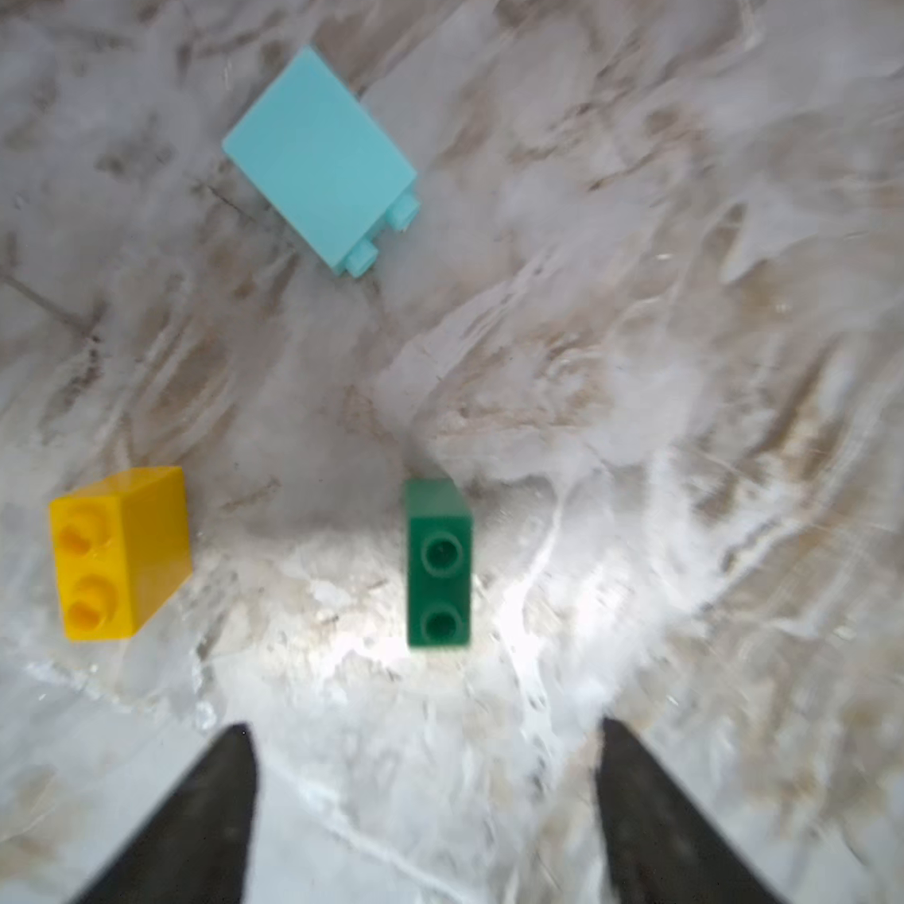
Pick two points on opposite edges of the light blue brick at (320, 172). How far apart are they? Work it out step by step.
Physical span ≈ 3.3 cm
Edges: (278, 211), (376, 121)
Span in the image = √((376 − 278)² + (211 − 121)²) = 133 px
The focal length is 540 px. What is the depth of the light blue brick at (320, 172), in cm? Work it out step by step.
Distance from the camera = focal length × physical span / span in the image = 540 × 3.3 / 133 = 13.4 cm
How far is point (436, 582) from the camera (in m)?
0.13
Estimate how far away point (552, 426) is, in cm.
16.9
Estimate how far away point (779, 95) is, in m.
0.16
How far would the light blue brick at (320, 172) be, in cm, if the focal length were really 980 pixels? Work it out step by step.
Distance from the camera = focal length × physical span / span in the image = 980 × 3.3 / 133 = 24.3 cm
